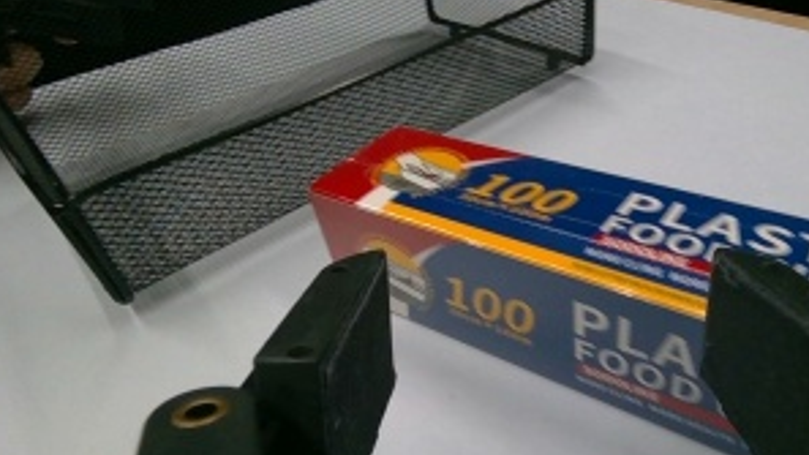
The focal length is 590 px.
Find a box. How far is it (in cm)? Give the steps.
Pixel: (548, 254)
Opposite edges: (666, 426), (718, 200)
Apparent size = sqrt((718 - 666)^2 + (426 - 200)^2) = 232 px
True size: about 7.3 cm
Distance = focal length * true size / apparent size = 590 * 7.3 / 232 = 18.6 cm
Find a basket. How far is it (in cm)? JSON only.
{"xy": [311, 36], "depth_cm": 51.1}
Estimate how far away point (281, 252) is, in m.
0.28
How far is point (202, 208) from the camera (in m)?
0.25
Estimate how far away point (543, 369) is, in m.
0.21
